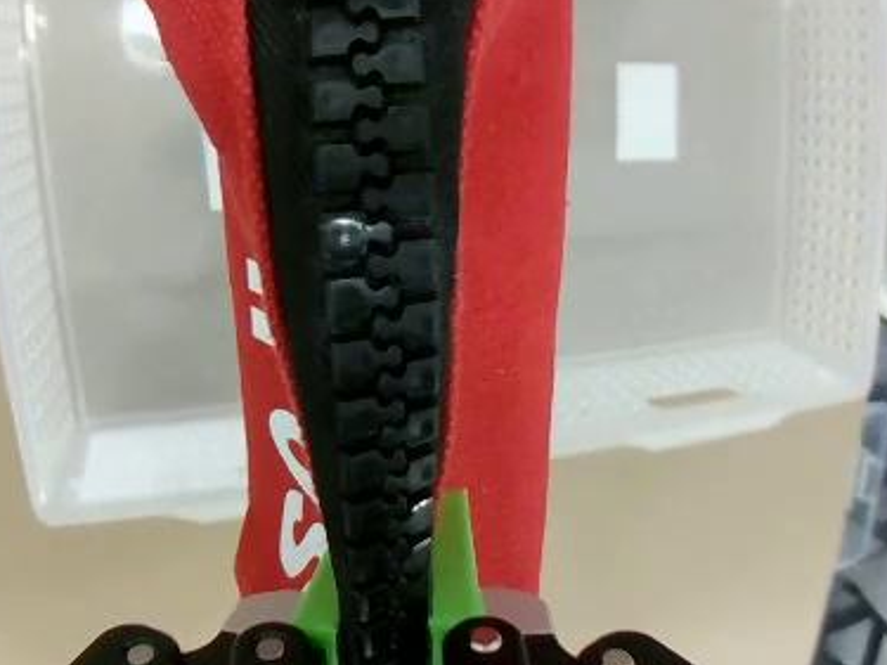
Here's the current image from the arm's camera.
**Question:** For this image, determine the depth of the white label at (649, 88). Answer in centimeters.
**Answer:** 42.5

